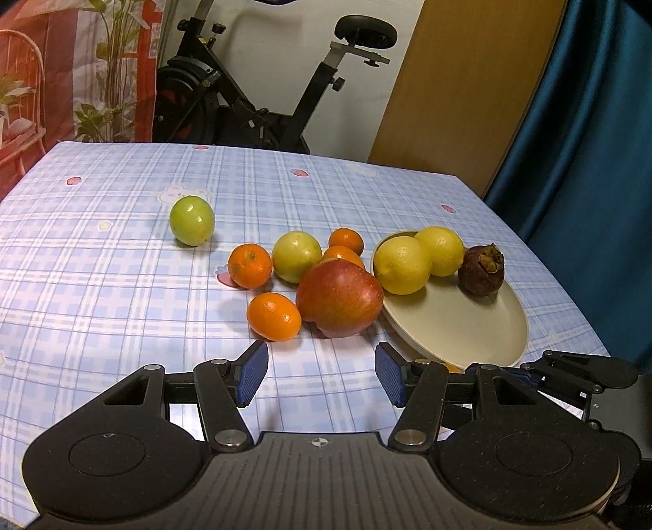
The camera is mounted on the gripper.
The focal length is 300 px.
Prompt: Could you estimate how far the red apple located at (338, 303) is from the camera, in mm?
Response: 219 mm

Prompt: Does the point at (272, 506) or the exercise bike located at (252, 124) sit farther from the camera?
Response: the exercise bike located at (252, 124)

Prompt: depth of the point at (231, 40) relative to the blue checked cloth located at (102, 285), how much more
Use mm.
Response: 788 mm

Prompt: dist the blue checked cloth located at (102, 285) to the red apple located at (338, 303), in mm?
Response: 203 mm

